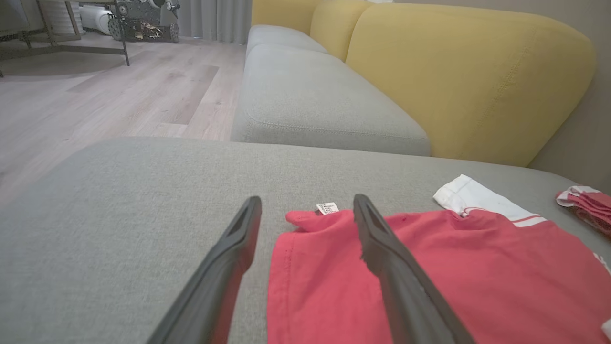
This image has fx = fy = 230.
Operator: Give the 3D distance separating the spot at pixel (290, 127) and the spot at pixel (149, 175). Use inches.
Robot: approximately 14 inches
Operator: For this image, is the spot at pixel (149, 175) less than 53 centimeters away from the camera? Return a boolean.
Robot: true
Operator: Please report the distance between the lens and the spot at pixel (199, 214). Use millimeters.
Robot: approximately 246 millimeters
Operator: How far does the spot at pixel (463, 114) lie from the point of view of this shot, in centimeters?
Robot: approximately 63 centimeters
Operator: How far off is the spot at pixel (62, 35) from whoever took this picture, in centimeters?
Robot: approximately 200 centimeters
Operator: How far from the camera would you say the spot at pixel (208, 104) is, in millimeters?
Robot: approximately 1403 millimeters
